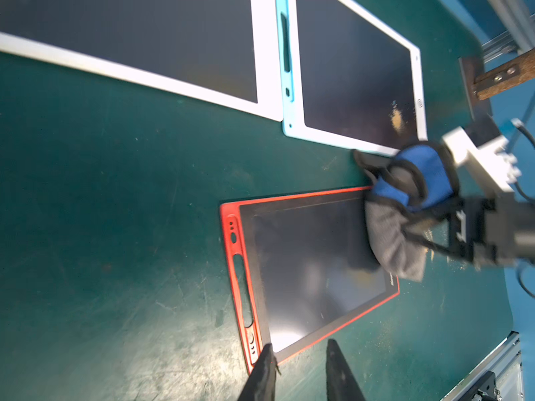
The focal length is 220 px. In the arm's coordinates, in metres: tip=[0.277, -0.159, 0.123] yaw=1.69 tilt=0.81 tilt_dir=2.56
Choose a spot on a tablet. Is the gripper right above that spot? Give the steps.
Tablet: pixel (316, 279)
Where the gripper would land: (226, 293)
Gap right in the image ≈ 0.091 m
Gap up in the image ≈ 0.003 m
Image right, in the arm's axes = (cos(yaw), sin(yaw)) = (cos(1.69), sin(1.69)) = (-0.119, 0.993)
Image up, in the arm's axes = (-sin(yaw), cos(yaw)) = (-0.993, -0.119)
Move = gap right * image right + gap up * image up = 0.091 * (-0.119, 0.993) + 0.003 * (-0.993, -0.119) = (-0.014, 0.090) m
Target = tip + move = (0.277, -0.159) + (-0.014, 0.090) = (0.263, -0.069) m
Distance to move = sqrt((-0.014)^2 + 0.090^2) = 0.091 m
Lined up (within 0.02 m)? 0.091 >= 0.02, so no
